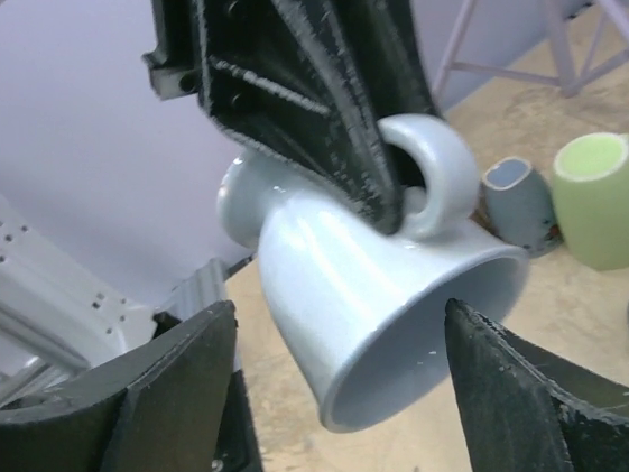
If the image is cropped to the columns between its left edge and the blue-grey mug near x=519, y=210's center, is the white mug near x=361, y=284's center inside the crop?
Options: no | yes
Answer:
yes
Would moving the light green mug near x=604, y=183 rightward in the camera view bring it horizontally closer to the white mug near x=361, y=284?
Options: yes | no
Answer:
no
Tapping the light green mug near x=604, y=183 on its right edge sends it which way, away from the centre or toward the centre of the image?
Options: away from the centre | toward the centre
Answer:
toward the centre
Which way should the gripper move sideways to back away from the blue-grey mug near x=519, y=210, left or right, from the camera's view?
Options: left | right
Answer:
left
